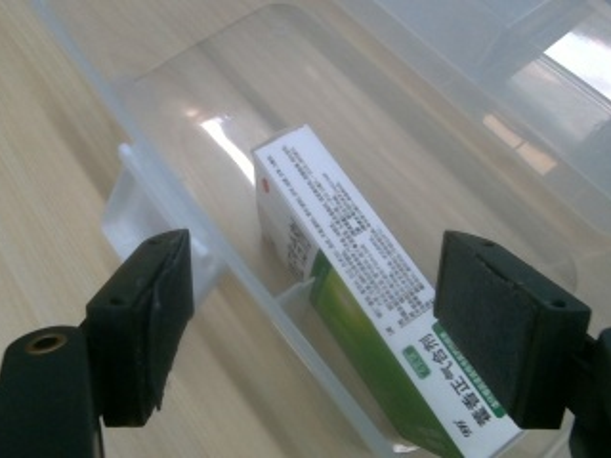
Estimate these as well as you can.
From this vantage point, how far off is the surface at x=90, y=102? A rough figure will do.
~29 cm

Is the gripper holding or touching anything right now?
The gripper's fingers are open on either side of the bin's wall and the printed box, and it doesn't appear to be holding anything.

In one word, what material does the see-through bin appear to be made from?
Plastic

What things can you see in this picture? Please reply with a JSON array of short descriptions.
["printed box", "translucent container", "black gripper fingers", "light wood-grain surface"]

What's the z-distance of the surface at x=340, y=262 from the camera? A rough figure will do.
~16 cm

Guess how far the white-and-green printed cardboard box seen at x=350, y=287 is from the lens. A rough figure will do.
~16 cm

